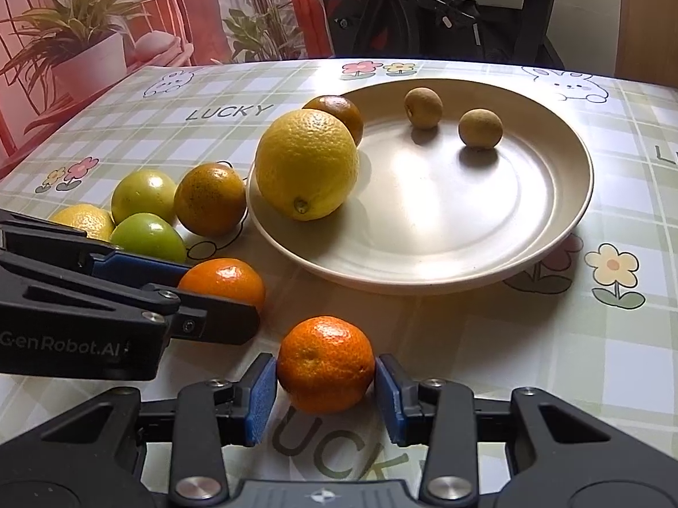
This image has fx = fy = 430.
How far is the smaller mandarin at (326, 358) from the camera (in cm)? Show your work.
Physical size ≈ 3.1 cm
Edges: (326, 316), (326, 414)
Size in pixels = 414 - 316 = 98 px
Distance = focal length * physical size / size in pixels = 430 * 3.1 / 98 = 13.6 cm
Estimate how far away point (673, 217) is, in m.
0.181
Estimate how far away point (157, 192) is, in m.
0.231
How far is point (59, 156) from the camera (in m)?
0.407
